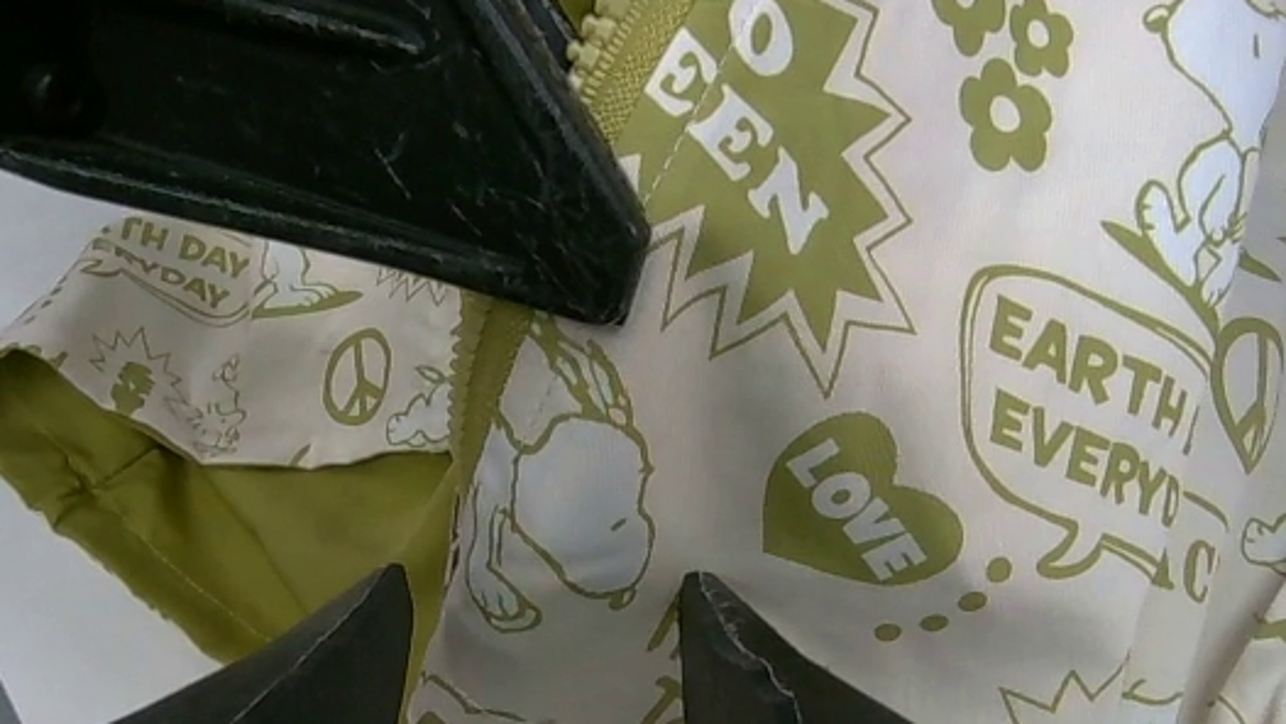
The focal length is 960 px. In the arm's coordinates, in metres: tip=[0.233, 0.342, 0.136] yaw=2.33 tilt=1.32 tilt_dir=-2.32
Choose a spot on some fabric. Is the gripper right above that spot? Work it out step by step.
Fabric: at (981, 375)
Spot straight below the gripper: (542, 595)
Offset right in the image ≈ 0.066 m
Offset up in the image ≈ 0.020 m
Image right, in the arm's axes = (cos(yaw), sin(yaw)) = (cos(2.33), sin(2.33)) = (-0.688, 0.725)
Image up, in the arm's axes = (-sin(yaw), cos(yaw)) = (-0.725, -0.688)
Move = offset right · image right + offset up · image up = 0.066 · (-0.688, 0.725) + 0.020 · (-0.725, -0.688) = (-0.060, 0.034) m
New position = tip + move = (0.233, 0.342) + (-0.060, 0.034) = (0.173, 0.376) m
Length of the move = √((-0.060)² + 0.034²) = 0.069 m
Lined up (within 0.02 m)? 0.069 ≥ 0.02, so no
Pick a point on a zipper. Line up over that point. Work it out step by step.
Zipper: at (634, 20)
Spot straight below the gripper: (542, 595)
Offset right in the image ≈ 0.026 m
Offset up in the image ≈ 0.049 m
Image right, in the arm's axes = (cos(yaw), sin(yaw)) = (cos(2.33), sin(2.33)) = (-0.688, 0.725)
Image up, in the arm's axes = (-sin(yaw), cos(yaw)) = (-0.725, -0.688)
Move = offset right · image right + offset up · image up = 0.026 · (-0.688, 0.725) + 0.049 · (-0.725, -0.688) = (-0.053, -0.015) m
New position = tip + move = (0.233, 0.342) + (-0.053, -0.015) = (0.180, 0.327) m
Length of the move = √((-0.053)² + (-0.015)²) = 0.055 m
Lined up to begin with (within 0.02 m)? 0.055 ≥ 0.02, so no
